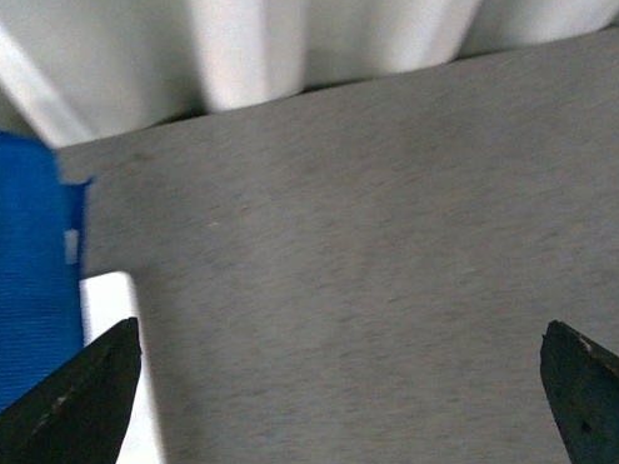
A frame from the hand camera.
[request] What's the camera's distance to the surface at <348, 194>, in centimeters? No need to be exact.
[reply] The surface at <348, 194> sits about 42 cm away.
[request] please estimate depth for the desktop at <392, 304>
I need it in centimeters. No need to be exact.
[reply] I'd say 38 cm.
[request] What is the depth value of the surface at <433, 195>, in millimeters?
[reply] I'd estimate 423 mm.
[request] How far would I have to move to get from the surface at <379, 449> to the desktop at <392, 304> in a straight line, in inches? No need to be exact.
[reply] roughly 4 in
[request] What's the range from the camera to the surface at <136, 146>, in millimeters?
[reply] About 424 mm from the camera.
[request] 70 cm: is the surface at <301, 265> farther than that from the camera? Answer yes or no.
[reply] No
